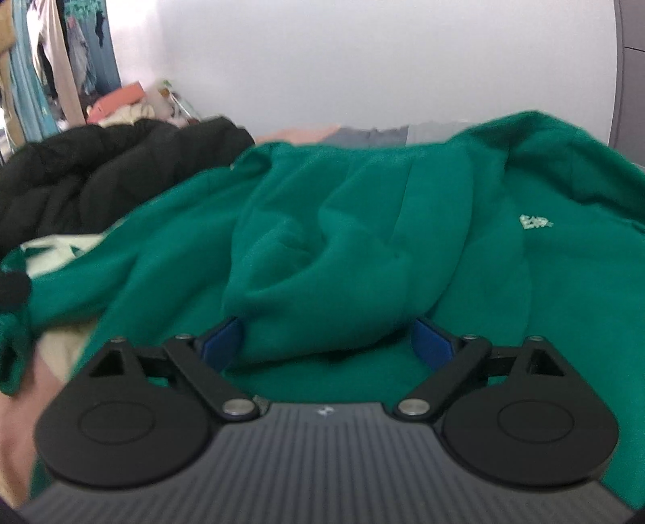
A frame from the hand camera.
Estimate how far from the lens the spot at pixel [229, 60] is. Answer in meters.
Looks like 1.360 meters.
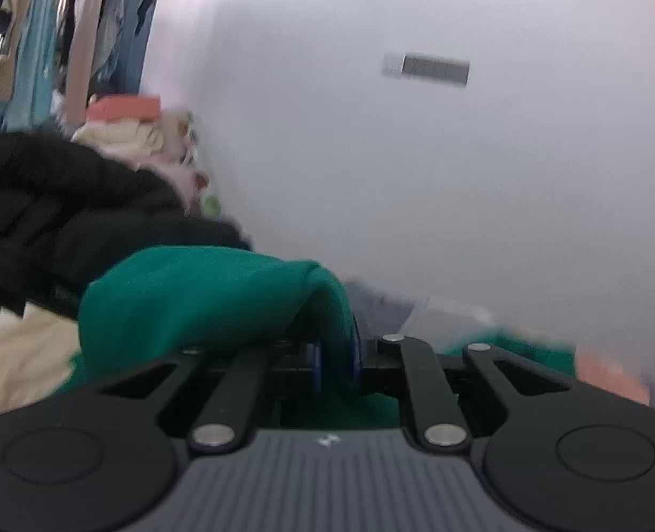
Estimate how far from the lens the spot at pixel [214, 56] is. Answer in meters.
Looks like 1.839 meters.
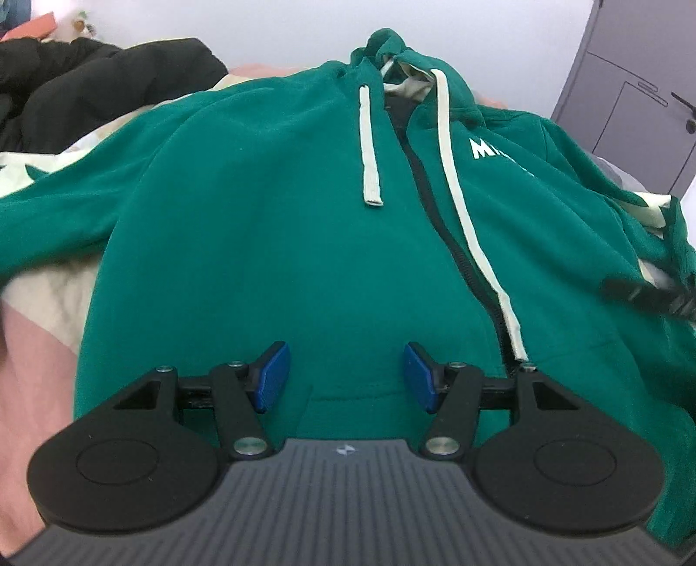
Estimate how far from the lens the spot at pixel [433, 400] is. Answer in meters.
Looks like 0.104 meters.
